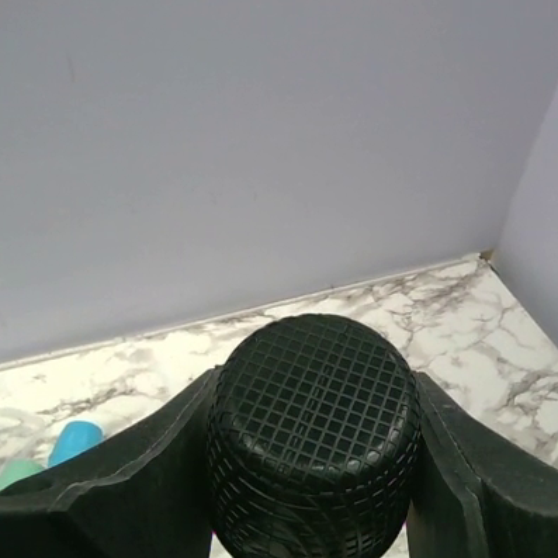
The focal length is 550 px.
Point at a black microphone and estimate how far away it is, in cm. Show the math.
Location: (314, 439)
Edge pixels: (210, 479), (412, 479)
Size in pixels = 412 - 210 = 202 px
Physical size ≈ 3.9 cm
Depth = focal length × physical size / size in pixels = 550 × 3.9 / 202 = 10.6 cm
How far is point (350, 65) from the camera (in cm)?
54.4
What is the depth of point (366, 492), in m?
0.100
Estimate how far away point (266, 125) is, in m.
0.555
